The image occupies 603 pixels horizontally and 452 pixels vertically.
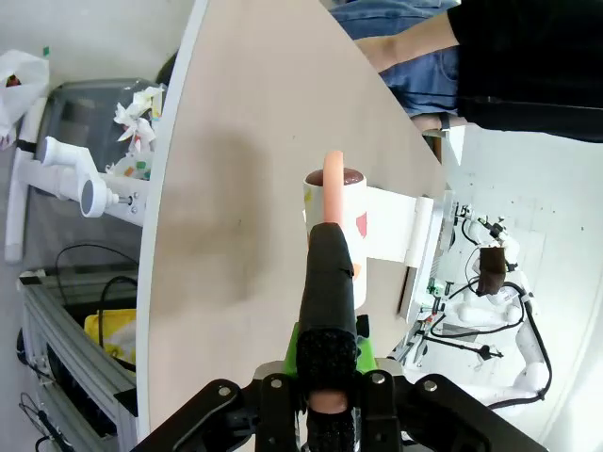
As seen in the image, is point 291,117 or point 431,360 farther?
point 431,360

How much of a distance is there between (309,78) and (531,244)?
3868 mm

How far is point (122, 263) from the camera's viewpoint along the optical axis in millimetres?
1031

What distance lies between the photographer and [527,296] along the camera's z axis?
1.11m

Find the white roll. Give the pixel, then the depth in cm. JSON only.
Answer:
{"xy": [394, 224], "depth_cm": 49.8}

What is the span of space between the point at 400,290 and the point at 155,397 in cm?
73.8

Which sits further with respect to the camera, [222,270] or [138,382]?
[222,270]

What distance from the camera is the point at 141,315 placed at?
0.21 meters

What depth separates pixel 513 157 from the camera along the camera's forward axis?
3.35 meters

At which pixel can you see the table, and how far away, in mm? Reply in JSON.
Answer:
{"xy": [244, 142], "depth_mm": 253}

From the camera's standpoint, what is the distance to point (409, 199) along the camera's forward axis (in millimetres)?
499

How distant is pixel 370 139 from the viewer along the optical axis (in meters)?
0.47

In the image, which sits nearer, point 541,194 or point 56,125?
point 56,125

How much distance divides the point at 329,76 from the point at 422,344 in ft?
8.94

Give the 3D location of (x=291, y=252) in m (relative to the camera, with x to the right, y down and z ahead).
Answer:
(-0.010, 0.022, 0.346)

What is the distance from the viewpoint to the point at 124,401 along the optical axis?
1.273 feet

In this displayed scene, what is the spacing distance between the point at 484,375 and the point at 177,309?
13.430ft

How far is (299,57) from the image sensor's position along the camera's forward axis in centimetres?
28.8

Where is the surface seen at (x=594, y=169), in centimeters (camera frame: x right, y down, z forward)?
(330.9, -70.0, 279.1)
